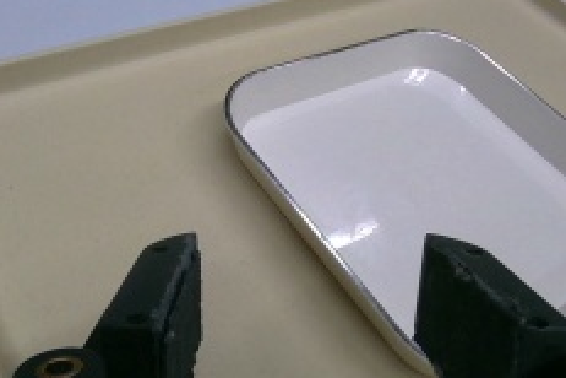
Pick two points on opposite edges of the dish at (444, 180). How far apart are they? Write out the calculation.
Physical size ≈ 14.5 cm
Opposite edges: (344, 49), (548, 300)
Apparent size = √((548 − 344)² + (300 − 49)²) = 323 px
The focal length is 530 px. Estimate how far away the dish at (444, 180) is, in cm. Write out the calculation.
Depth = focal length × physical size / apparent size = 530 × 14.5 / 323 = 23.8 cm
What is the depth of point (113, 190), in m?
0.202
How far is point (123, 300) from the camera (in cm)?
7.9
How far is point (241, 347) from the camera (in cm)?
17.6
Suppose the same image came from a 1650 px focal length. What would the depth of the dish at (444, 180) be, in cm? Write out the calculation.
Depth = focal length × physical size / apparent size = 1650 × 14.5 / 323 = 74.1 cm
